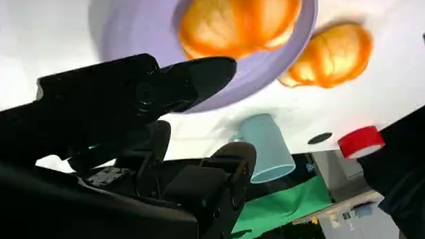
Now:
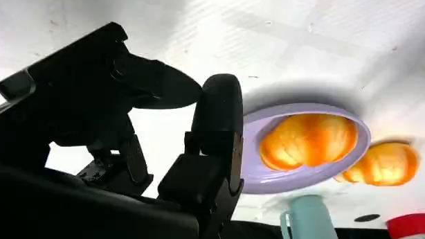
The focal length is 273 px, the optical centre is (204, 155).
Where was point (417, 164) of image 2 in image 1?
[371, 45]
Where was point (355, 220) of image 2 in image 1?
[308, 143]
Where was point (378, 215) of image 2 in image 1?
[331, 134]
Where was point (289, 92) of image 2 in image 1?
out of view
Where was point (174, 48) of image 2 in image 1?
out of view
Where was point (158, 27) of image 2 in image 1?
out of view
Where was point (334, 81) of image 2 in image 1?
out of view
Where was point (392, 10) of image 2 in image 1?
out of view
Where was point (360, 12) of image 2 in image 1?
out of view
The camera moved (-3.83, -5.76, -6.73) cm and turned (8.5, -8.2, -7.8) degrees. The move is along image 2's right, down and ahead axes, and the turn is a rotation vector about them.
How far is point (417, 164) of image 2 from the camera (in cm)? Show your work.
In image 1: (371, 45)
Lens distortion: small
Corrected for the turn = (371, 45) rotated by (-8.5, 8.2, 7.8) degrees = (433, 108)
Shift in y = 108 − 164 = -56 px
Pixels from centre = 108 − 155 = -47 px
Depth = (focal length × move down − pixels from centre × move ahead) / shift = (273 × (-5.76) − (-47) × (-6.73)) / (-56) = (-1572.48 − 316.31) / (-56) = -1888.79 / (-56) = 33.7 cm
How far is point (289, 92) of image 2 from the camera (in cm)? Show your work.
In image 1: out of view, so can't triangulate
Depth by eye ≈ 25.8 cm
